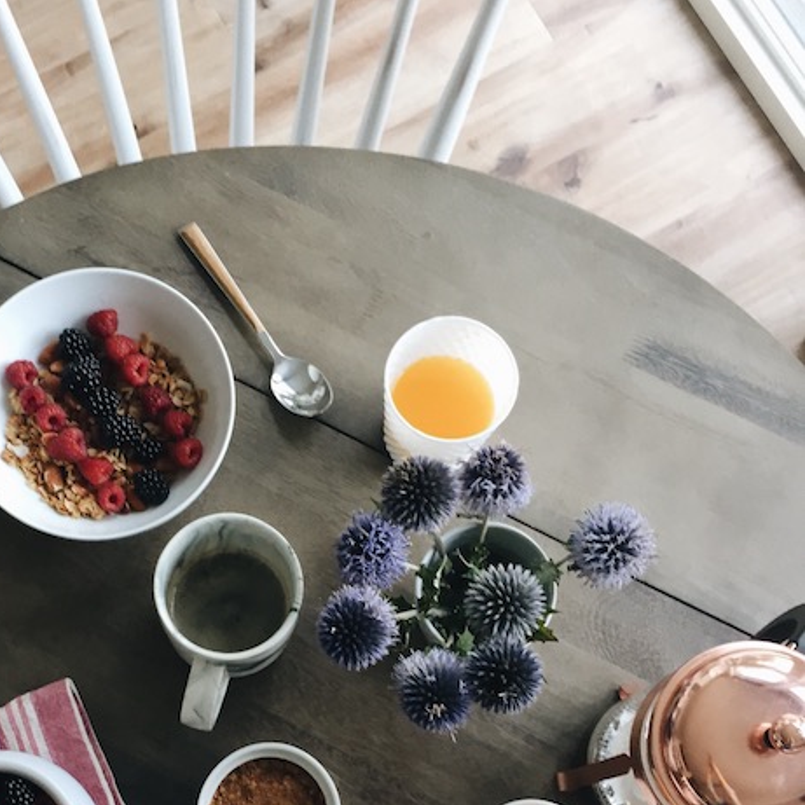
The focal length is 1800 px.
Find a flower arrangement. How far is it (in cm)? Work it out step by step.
Pixel: (463, 587)
Endpoints: (327, 653), (631, 507)
Size in the image = √((631 - 327)² + (653 - 507)²) = 337 px
Physical size ≈ 17.6 cm
Depth = focal length · physical size / size in the image = 1800 · 17.6 / 337 = 94.0 cm
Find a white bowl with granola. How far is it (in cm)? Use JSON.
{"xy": [95, 405], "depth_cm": 104.9}
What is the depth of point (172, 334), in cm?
106.9
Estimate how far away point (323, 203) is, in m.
1.109
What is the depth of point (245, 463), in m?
1.084
